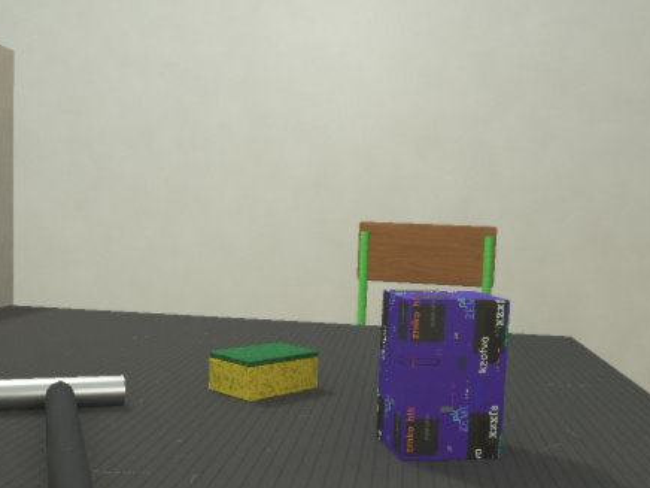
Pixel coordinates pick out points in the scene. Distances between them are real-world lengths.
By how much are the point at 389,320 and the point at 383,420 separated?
3.14 inches

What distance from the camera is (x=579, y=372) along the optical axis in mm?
920

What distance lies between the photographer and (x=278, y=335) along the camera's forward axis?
3.627 feet

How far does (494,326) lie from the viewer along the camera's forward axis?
562 millimetres

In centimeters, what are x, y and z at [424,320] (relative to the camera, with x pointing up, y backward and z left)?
(-5.5, -54.9, -7.2)

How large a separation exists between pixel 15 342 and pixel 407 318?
24.40 inches

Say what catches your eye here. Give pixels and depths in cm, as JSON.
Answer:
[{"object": "hammer", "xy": [64, 446], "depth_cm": 47.1}, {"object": "box", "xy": [442, 375], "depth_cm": 55.5}, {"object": "sponge", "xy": [263, 370], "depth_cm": 71.3}]

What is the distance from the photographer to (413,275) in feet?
7.772

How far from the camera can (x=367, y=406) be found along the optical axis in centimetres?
70.8

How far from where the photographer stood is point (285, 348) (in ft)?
2.547

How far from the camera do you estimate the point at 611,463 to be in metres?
0.570

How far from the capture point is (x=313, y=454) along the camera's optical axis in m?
0.559

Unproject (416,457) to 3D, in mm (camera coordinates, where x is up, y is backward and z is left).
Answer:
(-157, -553, -68)
